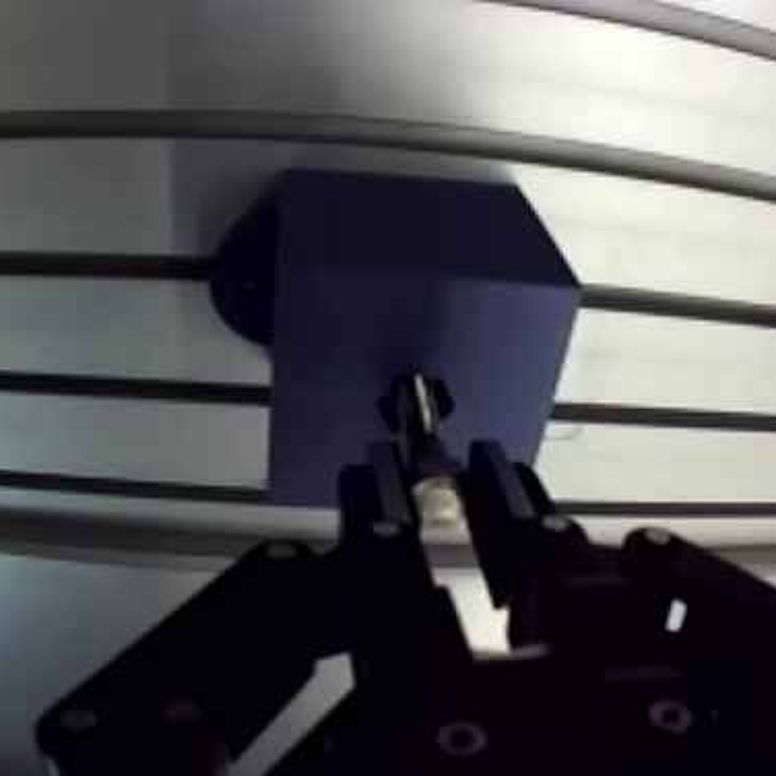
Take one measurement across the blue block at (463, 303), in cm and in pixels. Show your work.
True span ≈ 7.7 cm
Opposite edges: (267, 346), (573, 280)
Span in the image = √((573 - 267)² + (346 - 280)²) = 313 px
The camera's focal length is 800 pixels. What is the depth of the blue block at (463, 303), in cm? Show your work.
Distance from the camera = focal length · true span / span in the image = 800 · 7.7 / 313 = 19.7 cm
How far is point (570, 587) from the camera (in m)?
0.11
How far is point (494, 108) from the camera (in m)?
0.22
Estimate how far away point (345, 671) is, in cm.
37.1
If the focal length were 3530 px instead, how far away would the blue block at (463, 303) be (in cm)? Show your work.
Distance from the camera = focal length · true span / span in the image = 3530 · 7.7 / 313 = 86.8 cm
